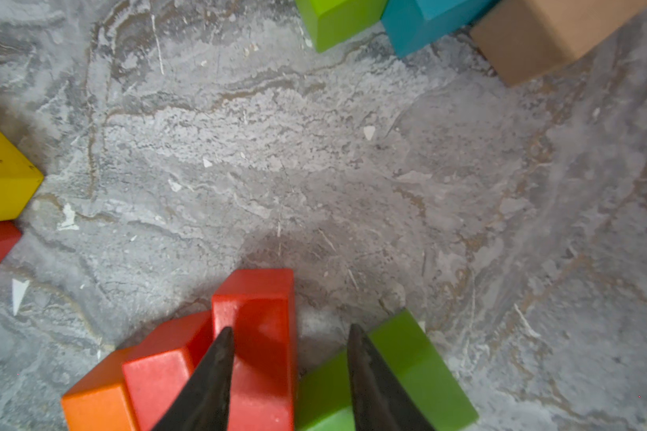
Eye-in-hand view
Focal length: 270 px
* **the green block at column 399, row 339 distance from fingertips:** 4.4 cm
